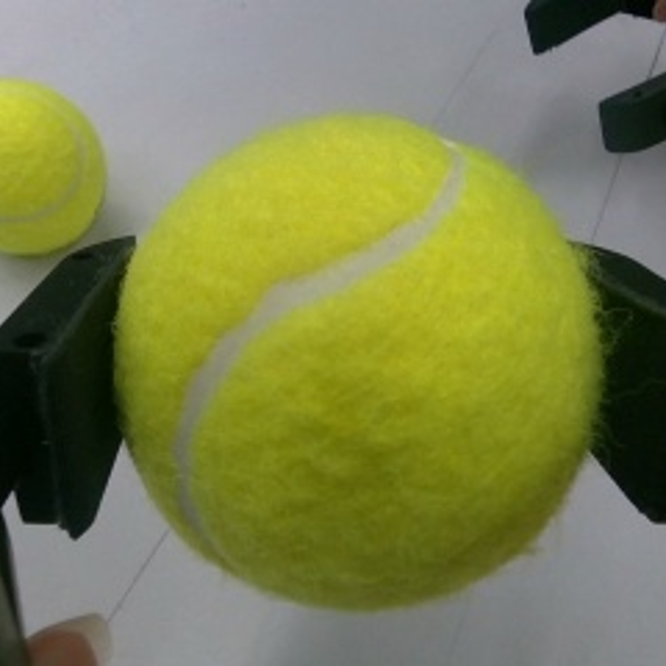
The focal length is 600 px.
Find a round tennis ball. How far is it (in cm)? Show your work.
Location: (15, 162)
Edge pixels: (13, 81), (13, 253)
Apparent size = 253 − 81 = 172 px
Physical size ≈ 6.3 cm
Depth = focal length × physical size ÷ apparent size = 600 × 6.3 ÷ 172 = 22.0 cm
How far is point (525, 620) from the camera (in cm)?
17.9
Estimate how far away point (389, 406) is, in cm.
6.6
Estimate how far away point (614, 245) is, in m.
0.270
